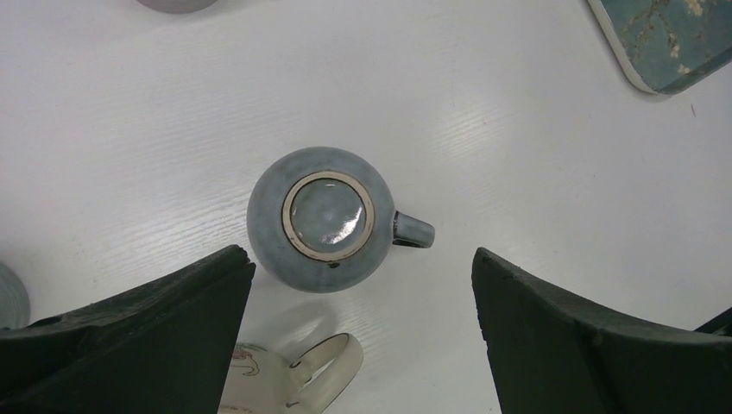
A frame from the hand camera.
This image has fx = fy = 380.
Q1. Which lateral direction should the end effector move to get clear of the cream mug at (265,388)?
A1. Right.

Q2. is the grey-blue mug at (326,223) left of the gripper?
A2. Yes.

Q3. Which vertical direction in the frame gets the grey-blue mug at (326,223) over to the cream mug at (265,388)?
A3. Down.

